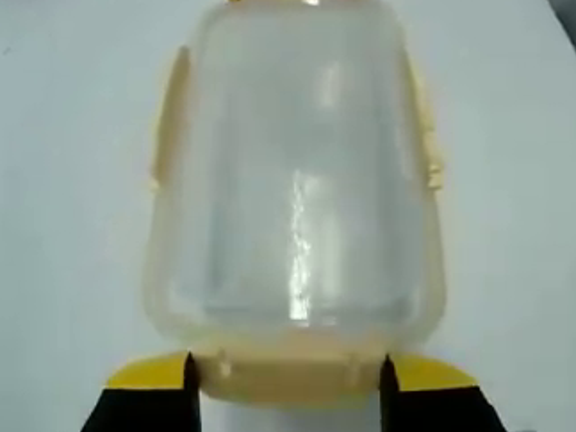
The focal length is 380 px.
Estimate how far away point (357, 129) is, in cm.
21.3
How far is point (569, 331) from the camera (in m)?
0.17
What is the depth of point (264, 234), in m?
0.20
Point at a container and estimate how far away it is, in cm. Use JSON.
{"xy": [293, 265], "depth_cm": 18.8}
